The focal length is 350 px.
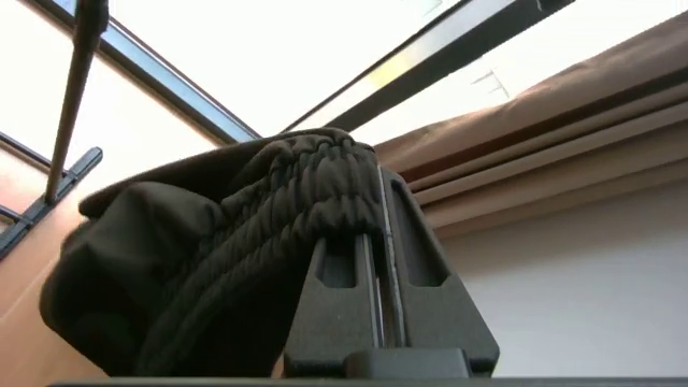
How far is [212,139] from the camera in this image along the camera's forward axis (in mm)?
1374

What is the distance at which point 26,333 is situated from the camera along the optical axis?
2.802ft

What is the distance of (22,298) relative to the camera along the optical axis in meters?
0.864

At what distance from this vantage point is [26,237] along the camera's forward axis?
2.951 feet

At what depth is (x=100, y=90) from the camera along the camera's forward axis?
1.134 metres

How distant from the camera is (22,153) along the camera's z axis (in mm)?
938

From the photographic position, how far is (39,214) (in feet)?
3.031
